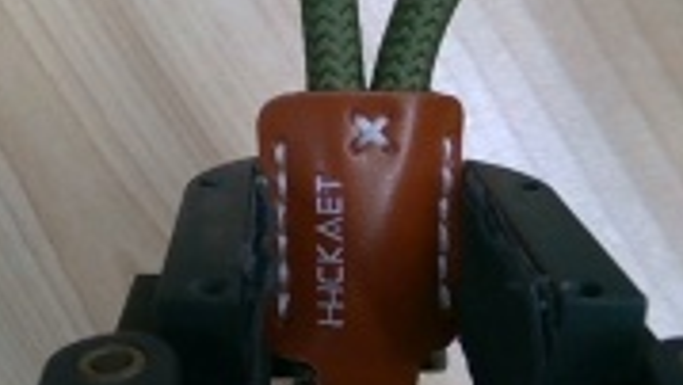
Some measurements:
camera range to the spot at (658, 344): 7.5cm
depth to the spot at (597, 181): 20.0cm
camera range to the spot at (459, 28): 19.6cm
